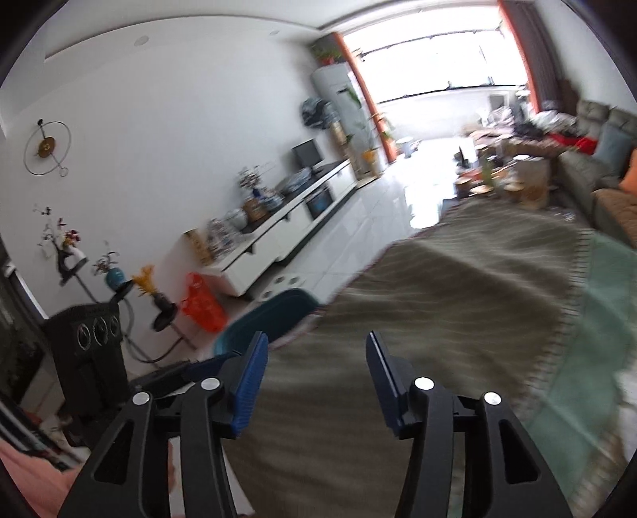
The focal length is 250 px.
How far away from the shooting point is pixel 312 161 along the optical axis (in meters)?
2.56

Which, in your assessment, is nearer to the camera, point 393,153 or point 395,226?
point 395,226

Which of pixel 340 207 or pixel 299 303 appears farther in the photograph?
pixel 340 207

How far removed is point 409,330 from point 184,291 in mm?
1791

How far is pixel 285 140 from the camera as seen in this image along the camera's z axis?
2.36 meters

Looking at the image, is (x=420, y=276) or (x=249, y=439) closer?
(x=249, y=439)

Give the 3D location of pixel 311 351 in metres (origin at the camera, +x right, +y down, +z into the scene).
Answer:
(-0.003, 0.074, 0.229)

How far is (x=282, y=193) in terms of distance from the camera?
223.3 centimetres

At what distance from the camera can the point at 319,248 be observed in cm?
200.6

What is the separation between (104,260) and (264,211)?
4.261ft

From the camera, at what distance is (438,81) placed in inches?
115.55

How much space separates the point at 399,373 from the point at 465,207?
1.121ft

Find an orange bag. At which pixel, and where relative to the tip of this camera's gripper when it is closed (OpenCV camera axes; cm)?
(203, 303), offset (-75.9, 16.2, 141.6)

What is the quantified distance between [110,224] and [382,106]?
15.298ft

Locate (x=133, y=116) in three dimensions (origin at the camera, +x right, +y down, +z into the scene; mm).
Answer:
(-1373, -1200, 1172)

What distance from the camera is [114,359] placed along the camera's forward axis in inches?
5.84

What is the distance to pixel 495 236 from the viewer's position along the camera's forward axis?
24.2 cm

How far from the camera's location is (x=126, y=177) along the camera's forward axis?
1.25 meters

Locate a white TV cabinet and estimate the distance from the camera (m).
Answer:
[287,235], 1.973 m
